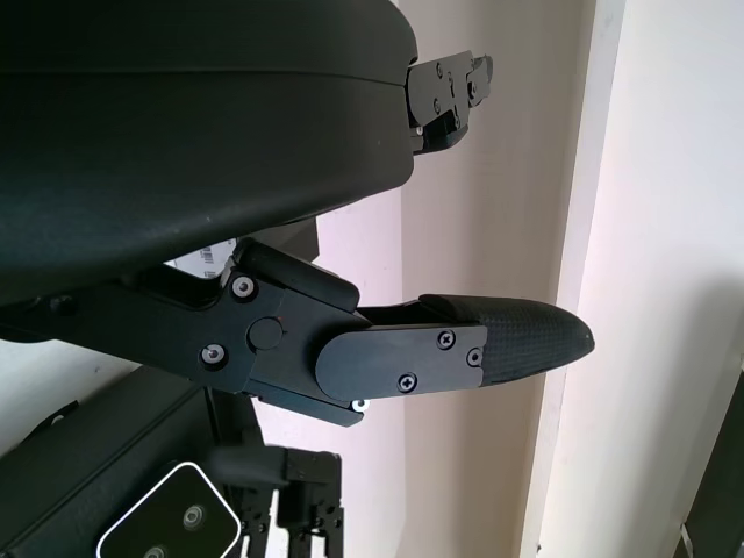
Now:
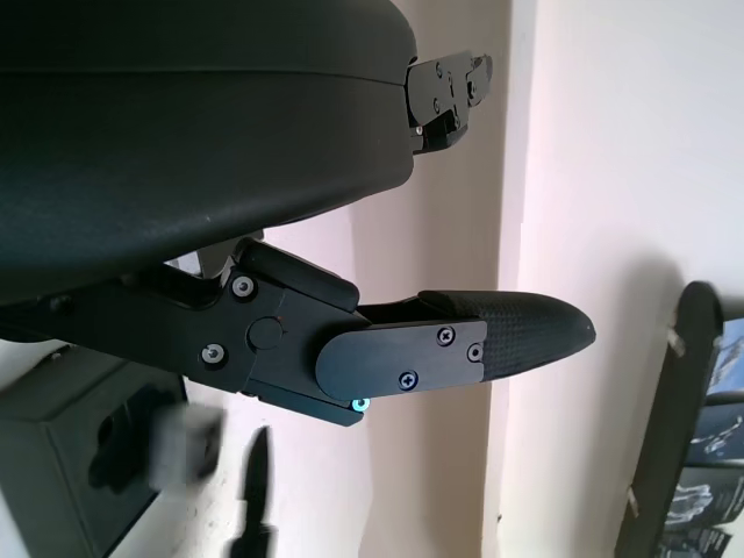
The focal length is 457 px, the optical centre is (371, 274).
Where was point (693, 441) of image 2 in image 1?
out of view
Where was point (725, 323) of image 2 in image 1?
out of view
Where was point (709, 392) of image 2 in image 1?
out of view
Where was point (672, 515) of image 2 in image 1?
out of view
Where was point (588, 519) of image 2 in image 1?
[633, 555]
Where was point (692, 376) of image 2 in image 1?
out of view
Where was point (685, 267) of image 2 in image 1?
out of view
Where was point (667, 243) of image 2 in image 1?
out of view
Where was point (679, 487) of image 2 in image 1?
out of view
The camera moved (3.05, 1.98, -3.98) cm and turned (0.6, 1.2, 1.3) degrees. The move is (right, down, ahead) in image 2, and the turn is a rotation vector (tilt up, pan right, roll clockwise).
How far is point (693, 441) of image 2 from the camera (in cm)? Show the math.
Match in image 1: out of view, so can't triangulate
Depth ≈ 44.0 cm
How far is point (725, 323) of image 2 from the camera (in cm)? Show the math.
Match in image 1: out of view, so can't triangulate
Depth ≈ 39.3 cm
